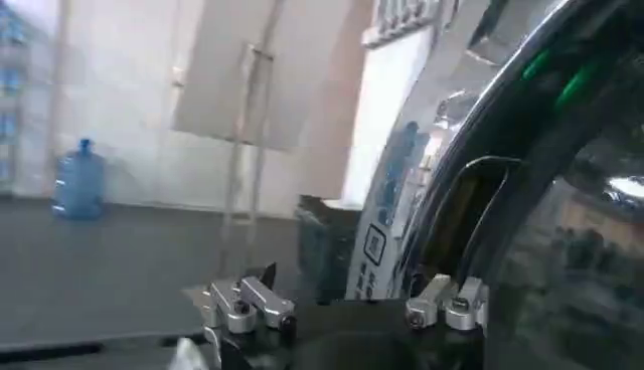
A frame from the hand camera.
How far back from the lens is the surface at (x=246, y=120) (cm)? The camera is 140.7 centimetres from the surface at (x=246, y=120).
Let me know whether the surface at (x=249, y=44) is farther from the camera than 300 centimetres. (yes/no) no
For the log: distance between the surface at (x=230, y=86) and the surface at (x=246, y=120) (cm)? Around 14.8 centimetres, point to point.
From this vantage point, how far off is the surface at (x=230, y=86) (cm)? I'd estimate 132.4 centimetres.
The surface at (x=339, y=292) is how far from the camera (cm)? Somewhere near 158.0 centimetres.
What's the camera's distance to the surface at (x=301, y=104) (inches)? Approximately 60.3 inches.
